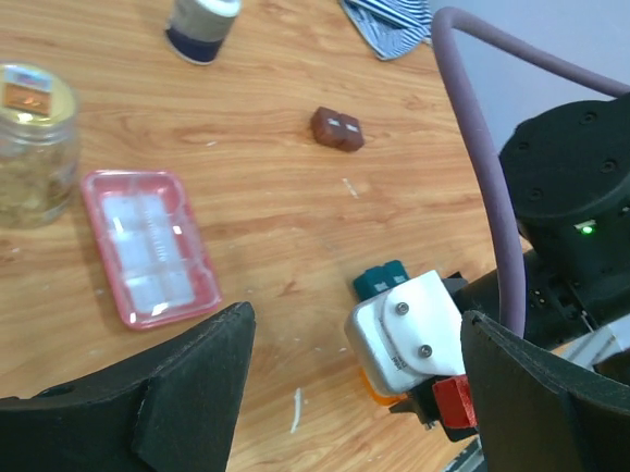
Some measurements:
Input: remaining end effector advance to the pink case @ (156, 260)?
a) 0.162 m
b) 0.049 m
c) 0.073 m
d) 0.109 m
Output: d
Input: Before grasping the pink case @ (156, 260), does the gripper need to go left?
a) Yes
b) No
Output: a
